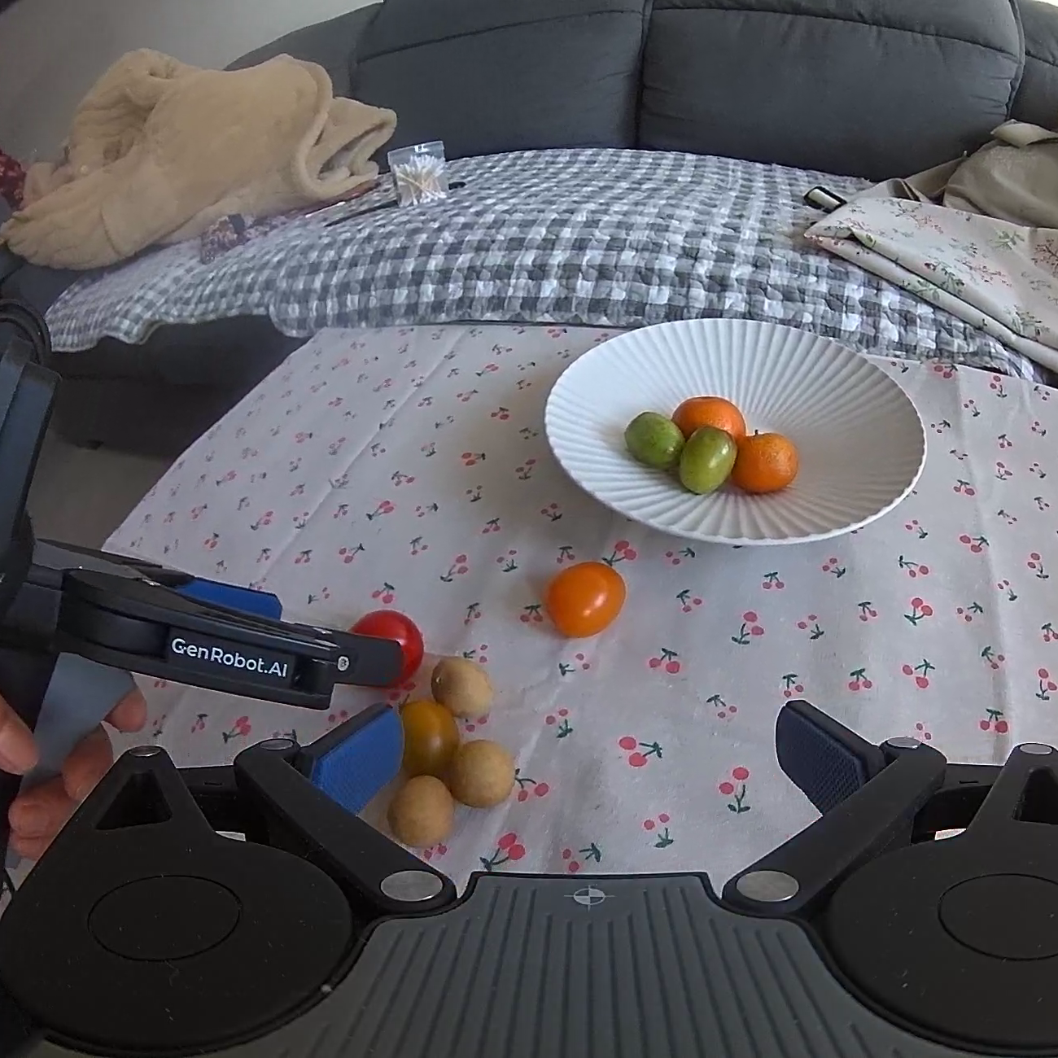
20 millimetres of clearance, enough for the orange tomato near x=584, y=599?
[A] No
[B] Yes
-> [A]
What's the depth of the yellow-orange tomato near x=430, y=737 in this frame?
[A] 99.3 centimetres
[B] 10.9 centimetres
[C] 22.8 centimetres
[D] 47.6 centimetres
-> [C]
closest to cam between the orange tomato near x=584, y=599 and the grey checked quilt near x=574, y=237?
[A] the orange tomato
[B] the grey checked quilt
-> [A]
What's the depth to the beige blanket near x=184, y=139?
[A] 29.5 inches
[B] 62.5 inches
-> [A]
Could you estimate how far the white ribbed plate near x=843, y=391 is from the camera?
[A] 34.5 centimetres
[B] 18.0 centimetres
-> [A]
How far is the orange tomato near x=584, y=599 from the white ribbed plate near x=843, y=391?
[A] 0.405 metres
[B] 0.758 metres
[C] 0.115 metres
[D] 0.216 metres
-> [D]
